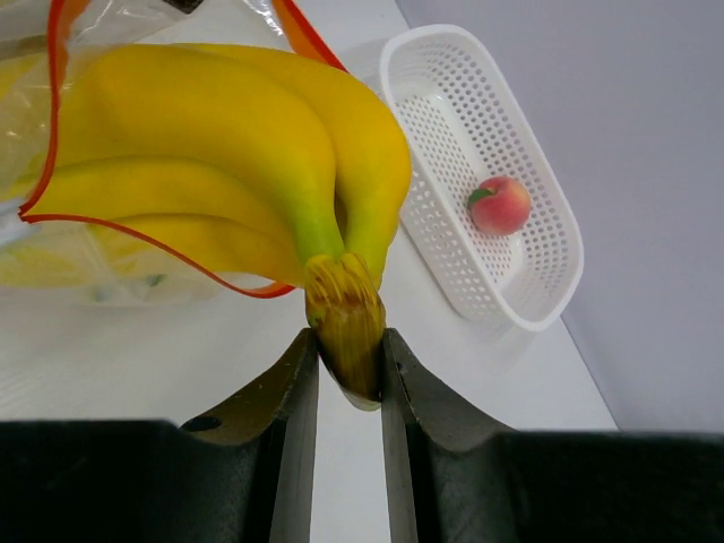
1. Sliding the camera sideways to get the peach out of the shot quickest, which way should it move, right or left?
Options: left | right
left
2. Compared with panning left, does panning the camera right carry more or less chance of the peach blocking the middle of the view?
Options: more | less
more
